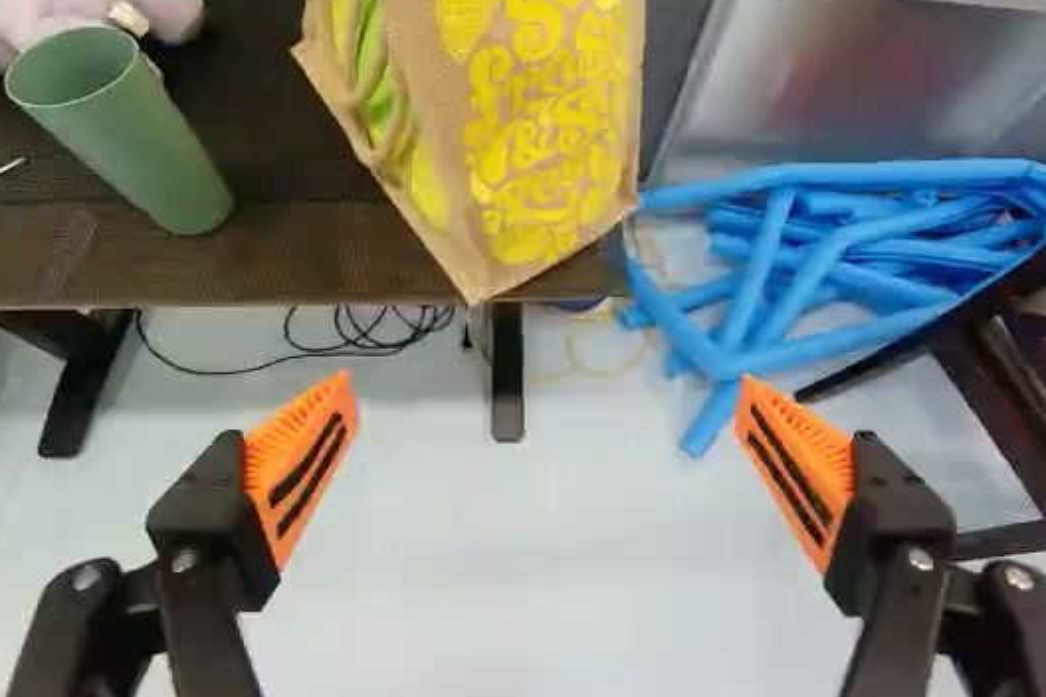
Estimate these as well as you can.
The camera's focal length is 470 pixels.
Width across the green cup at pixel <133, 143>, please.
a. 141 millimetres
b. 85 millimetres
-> b.
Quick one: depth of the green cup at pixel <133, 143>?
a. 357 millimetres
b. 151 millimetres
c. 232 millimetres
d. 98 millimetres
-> a.
